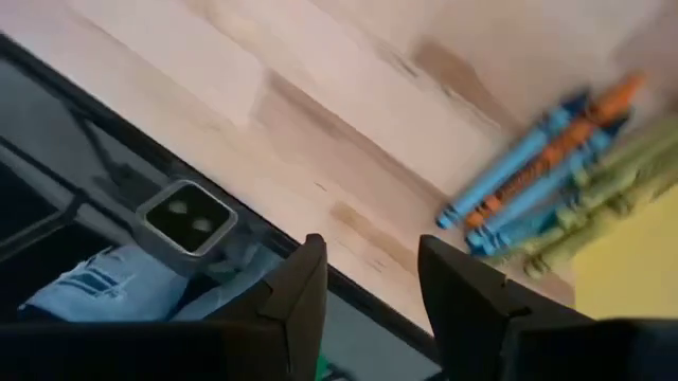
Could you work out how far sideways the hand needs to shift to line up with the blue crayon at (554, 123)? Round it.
I'd say 8 cm right.
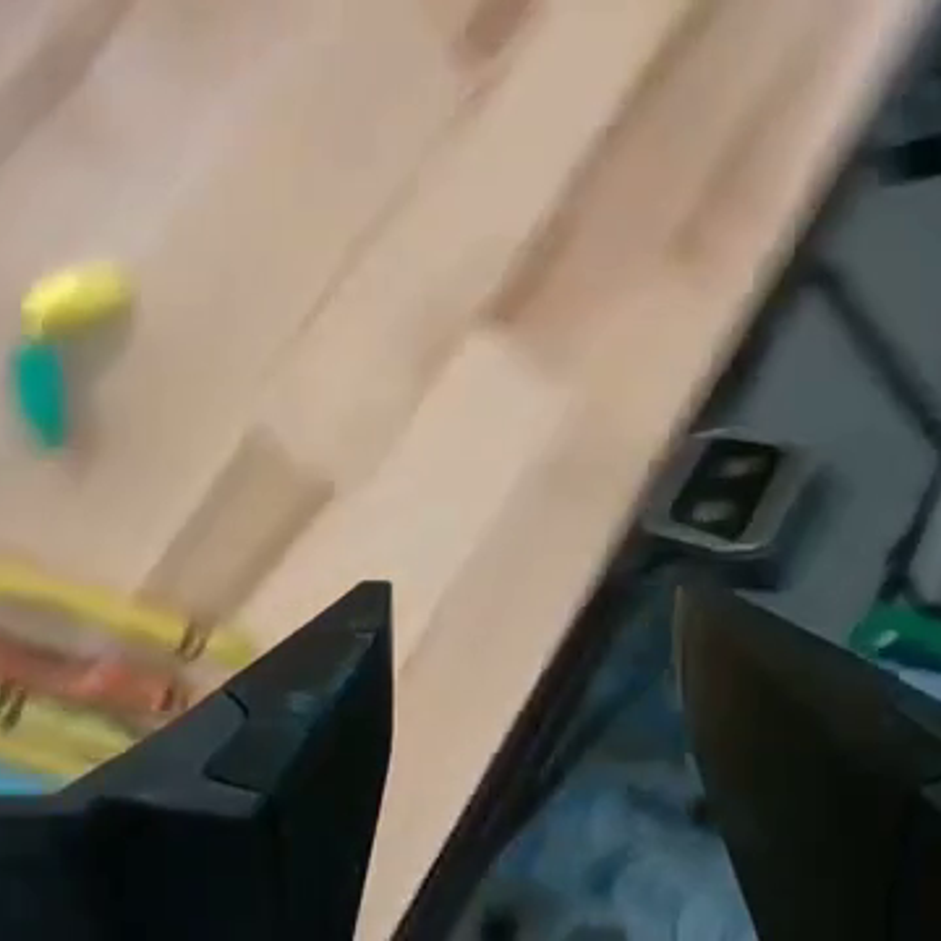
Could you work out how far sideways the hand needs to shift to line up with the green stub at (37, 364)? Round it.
I'd say 11 cm left.
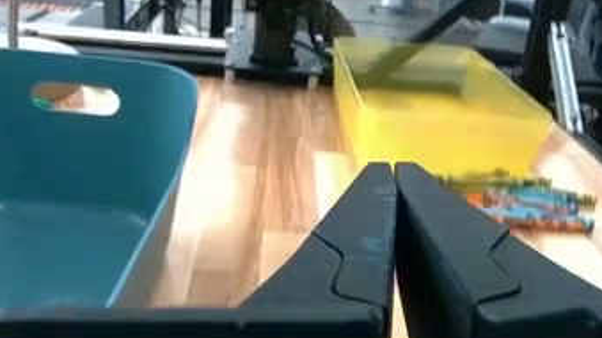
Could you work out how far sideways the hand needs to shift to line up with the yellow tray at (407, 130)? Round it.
I'd say 5 cm right.
